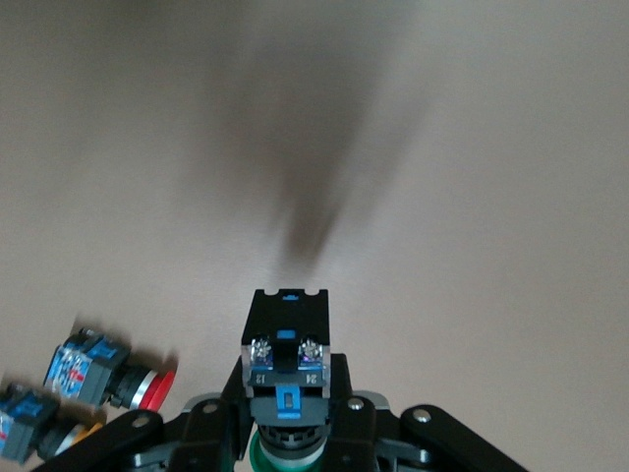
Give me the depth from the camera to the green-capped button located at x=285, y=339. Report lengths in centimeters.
Roughly 12.0 centimeters from the viewpoint.
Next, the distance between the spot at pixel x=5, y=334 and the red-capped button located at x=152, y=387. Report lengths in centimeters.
Around 11.8 centimeters, point to point.
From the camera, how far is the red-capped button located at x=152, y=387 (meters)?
Looks like 0.262 meters.
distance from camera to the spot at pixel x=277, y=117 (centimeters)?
About 24.6 centimeters from the camera.
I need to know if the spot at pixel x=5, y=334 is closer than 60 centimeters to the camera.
yes
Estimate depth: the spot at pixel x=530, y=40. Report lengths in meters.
0.241 meters.
